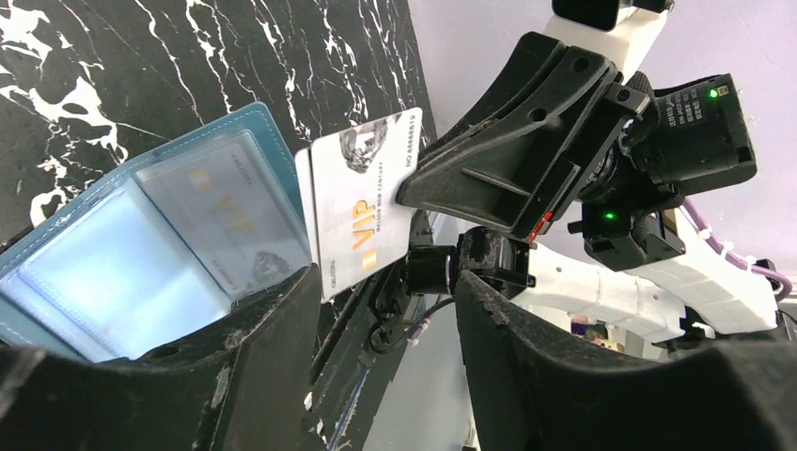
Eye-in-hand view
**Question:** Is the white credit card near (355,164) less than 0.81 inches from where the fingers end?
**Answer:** Nope

